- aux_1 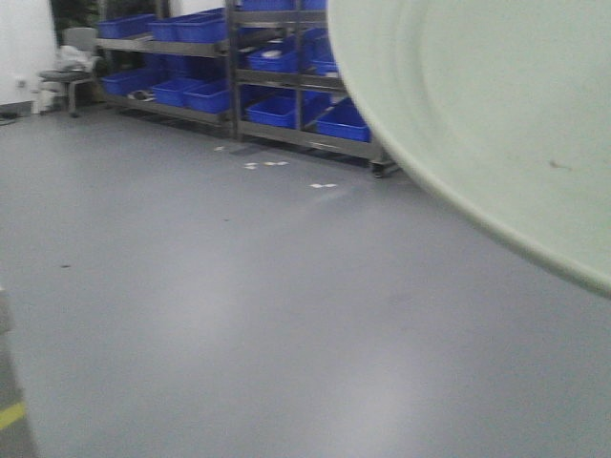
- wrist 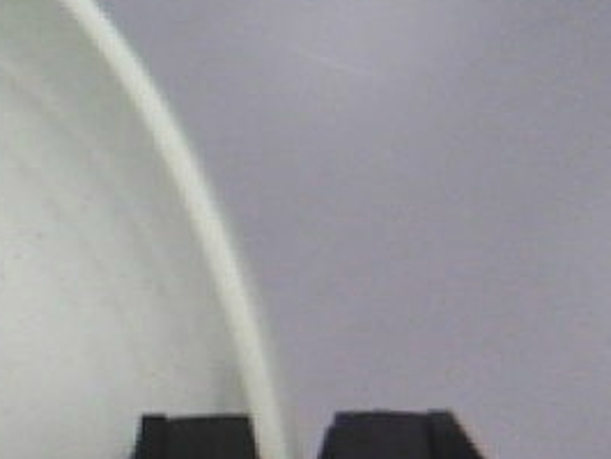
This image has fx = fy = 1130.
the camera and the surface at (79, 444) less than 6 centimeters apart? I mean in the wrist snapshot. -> nope
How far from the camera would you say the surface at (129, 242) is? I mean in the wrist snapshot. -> 14.2 centimeters
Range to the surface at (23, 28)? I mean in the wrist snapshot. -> 14.2 centimeters
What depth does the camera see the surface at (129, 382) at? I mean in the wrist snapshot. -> 14.3 centimeters
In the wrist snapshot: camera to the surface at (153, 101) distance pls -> 12.6 centimeters
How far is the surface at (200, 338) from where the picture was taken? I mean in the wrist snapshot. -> 13.6 centimeters
